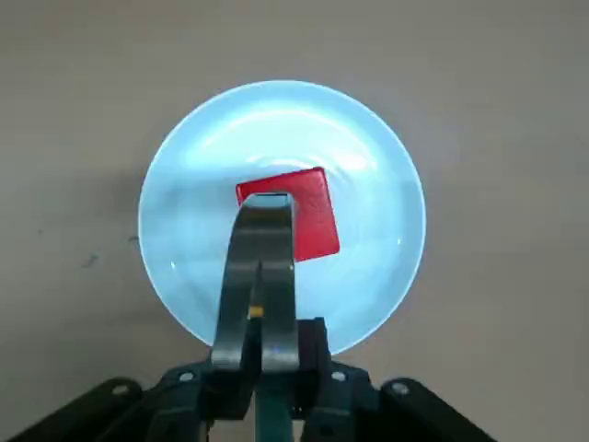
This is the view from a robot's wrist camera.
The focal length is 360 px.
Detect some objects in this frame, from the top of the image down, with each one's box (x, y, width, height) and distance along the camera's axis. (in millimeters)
- white plate: [139, 81, 286, 273], 245 mm
- red square block: [236, 168, 104, 94], 206 mm

